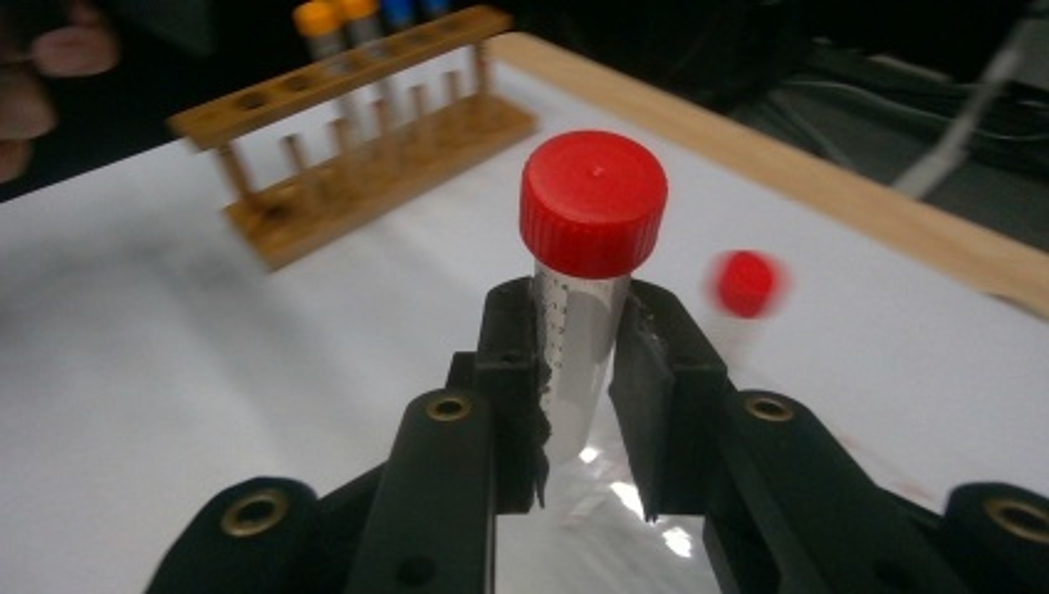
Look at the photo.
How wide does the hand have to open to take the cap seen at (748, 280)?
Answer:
The cap seen at (748, 280) measures 18 mm across.
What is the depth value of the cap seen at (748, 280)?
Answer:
The camera is separated from the cap seen at (748, 280) by 162 mm.
